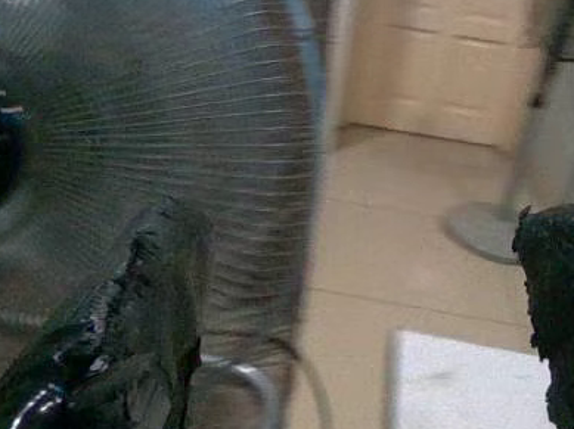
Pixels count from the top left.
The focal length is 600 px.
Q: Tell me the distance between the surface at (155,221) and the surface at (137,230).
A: 0.4 cm
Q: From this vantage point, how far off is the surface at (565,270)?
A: 8.1 cm
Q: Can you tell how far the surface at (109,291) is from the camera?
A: 7.0 cm
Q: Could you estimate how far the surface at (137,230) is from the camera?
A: 8.2 cm
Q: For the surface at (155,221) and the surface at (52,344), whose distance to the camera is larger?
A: The surface at (155,221)
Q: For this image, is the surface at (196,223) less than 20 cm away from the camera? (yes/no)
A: Yes
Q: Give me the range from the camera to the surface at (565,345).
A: 8.1 cm
